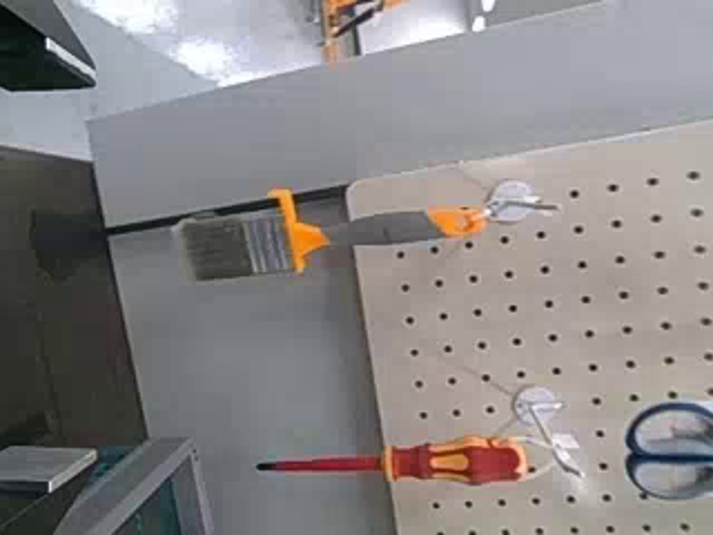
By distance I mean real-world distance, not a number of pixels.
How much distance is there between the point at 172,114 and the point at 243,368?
0.867ft

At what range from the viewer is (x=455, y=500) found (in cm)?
43.9

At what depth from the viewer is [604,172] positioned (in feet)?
1.286

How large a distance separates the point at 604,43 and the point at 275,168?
30.2cm

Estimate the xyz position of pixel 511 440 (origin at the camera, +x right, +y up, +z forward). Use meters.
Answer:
(0.109, -0.123, 0.346)

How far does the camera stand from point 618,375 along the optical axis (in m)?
0.408

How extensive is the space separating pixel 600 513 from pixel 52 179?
57.8cm

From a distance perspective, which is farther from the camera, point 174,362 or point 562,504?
point 174,362

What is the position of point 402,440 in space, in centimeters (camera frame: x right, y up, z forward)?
(4.1, -15.8, 44.0)

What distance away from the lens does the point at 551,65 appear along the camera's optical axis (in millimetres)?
417

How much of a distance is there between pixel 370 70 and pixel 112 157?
27.4 cm

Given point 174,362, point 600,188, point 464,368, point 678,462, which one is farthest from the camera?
point 174,362

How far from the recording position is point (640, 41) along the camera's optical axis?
406mm

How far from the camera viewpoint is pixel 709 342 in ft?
1.300

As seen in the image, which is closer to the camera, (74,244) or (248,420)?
(74,244)

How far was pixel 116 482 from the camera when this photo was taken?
25.7 centimetres

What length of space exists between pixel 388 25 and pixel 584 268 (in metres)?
2.012

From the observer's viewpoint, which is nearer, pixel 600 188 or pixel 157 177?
pixel 600 188

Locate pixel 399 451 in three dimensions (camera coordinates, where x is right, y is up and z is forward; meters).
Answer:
(0.032, -0.136, 0.357)

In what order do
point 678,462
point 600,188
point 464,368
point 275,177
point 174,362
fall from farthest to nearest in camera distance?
point 174,362 → point 275,177 → point 464,368 → point 600,188 → point 678,462

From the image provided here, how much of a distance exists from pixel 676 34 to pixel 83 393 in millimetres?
596

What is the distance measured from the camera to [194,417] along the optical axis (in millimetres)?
501

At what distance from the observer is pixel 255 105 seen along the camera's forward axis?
18.03 inches
